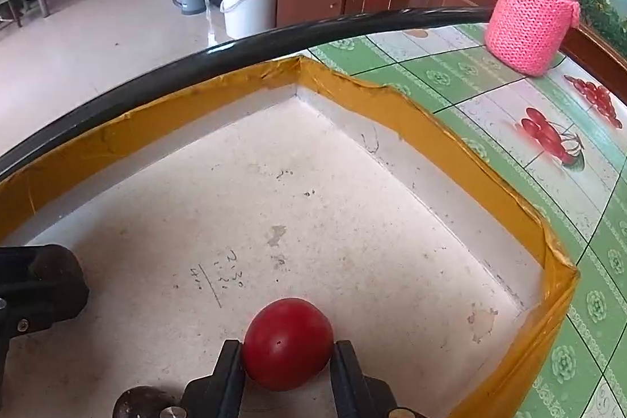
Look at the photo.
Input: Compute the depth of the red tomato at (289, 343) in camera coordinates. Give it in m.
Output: 0.105 meters.
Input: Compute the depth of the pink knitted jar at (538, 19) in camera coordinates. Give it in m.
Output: 0.195 meters.
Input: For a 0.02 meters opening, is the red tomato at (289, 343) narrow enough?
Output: No.
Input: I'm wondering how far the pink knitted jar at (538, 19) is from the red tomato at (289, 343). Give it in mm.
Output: 348 millimeters.
